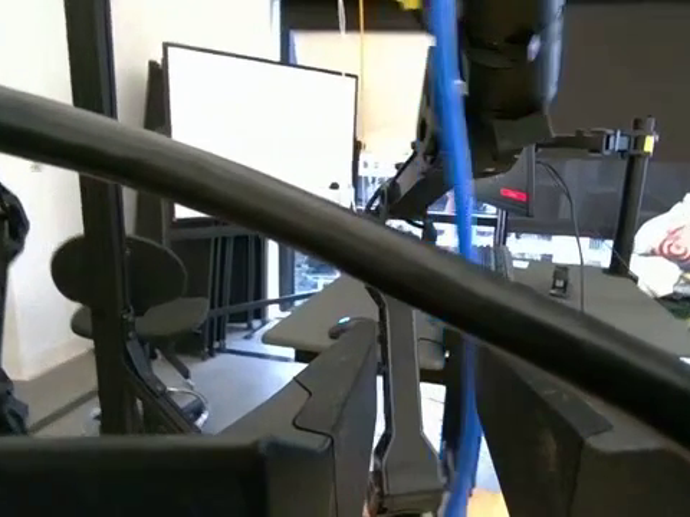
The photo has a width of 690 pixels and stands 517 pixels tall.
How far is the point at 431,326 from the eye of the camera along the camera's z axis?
90.3cm

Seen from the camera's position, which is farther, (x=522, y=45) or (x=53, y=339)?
(x=53, y=339)

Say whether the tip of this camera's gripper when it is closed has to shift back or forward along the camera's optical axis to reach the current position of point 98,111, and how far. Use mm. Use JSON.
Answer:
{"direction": "forward", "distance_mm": 410}

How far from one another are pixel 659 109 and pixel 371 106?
1.782m

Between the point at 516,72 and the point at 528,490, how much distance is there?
0.255 metres

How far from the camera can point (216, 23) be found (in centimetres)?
287.9

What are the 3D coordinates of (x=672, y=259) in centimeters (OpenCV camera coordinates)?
(182.5, 0.4, 242.8)

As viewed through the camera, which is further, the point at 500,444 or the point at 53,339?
the point at 53,339

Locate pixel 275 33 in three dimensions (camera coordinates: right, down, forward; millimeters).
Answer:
(-465, -1527, 3179)

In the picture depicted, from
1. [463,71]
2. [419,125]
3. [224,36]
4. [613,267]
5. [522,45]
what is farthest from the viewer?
[224,36]

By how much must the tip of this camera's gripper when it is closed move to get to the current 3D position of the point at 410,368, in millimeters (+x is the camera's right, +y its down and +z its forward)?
(53, 102, 398)

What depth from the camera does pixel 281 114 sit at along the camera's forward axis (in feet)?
9.080

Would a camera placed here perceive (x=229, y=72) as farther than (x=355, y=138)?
No

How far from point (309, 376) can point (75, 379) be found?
2.946m

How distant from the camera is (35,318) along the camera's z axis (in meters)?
2.566

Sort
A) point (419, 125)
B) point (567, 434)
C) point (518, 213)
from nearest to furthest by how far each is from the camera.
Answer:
point (567, 434), point (419, 125), point (518, 213)

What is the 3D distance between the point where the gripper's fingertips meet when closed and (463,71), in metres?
0.229

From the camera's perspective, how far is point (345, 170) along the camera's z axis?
10.163 feet

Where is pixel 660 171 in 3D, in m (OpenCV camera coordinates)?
(1.930, -0.533, 2.668)

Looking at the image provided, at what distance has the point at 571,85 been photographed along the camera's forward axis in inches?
107.22

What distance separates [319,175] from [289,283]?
81.5 cm

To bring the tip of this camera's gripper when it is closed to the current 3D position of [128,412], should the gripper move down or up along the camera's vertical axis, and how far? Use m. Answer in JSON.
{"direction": "down", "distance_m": 0.171}

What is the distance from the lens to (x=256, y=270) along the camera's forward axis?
3090 mm

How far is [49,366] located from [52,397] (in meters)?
0.326

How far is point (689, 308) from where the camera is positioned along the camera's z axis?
93.12 inches

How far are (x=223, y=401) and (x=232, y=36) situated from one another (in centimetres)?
219.8

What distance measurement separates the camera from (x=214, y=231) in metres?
2.724
